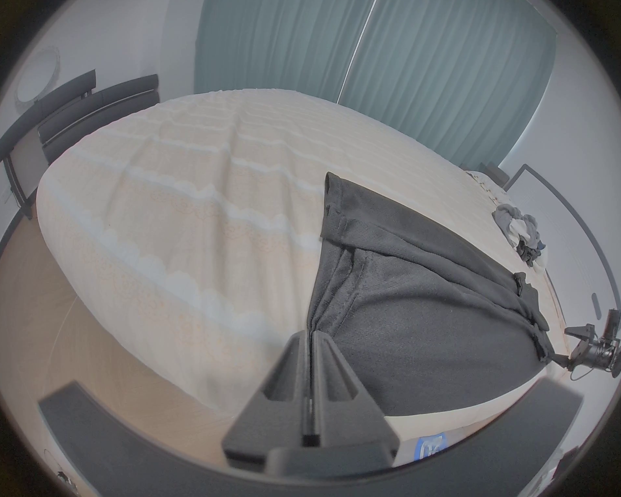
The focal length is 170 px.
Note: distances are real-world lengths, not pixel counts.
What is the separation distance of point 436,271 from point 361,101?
1664 millimetres

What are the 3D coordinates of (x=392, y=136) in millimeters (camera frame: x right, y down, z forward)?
(369, -506, 634)

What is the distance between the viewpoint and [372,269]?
124mm

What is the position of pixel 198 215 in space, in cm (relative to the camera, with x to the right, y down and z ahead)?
(-8.4, -2.5, 11.3)

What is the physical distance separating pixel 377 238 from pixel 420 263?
0.05m

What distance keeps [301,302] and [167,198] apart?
0.14 meters

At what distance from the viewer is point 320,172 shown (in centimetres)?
20.3

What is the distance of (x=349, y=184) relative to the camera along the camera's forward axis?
0.551ft

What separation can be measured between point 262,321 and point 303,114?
1.717 ft

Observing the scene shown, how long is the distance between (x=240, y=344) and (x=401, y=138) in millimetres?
994

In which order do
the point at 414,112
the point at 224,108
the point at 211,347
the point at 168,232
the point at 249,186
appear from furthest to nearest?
the point at 414,112 → the point at 224,108 → the point at 249,186 → the point at 168,232 → the point at 211,347

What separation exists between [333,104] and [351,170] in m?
1.01

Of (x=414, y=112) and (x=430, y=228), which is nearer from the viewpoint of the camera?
(x=430, y=228)

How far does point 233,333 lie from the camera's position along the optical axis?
0.08 metres

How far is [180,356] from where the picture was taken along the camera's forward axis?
6.8 centimetres

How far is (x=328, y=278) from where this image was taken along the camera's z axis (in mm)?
116

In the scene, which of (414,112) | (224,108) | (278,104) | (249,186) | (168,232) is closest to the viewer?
(168,232)

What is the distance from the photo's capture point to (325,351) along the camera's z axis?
6.9 cm

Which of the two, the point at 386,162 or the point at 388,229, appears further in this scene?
the point at 386,162

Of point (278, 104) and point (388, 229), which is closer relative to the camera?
point (388, 229)

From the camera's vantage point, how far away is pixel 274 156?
194mm

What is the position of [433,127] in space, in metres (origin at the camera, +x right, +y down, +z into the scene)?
(1.090, -1.068, 1.087)

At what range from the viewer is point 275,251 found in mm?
116
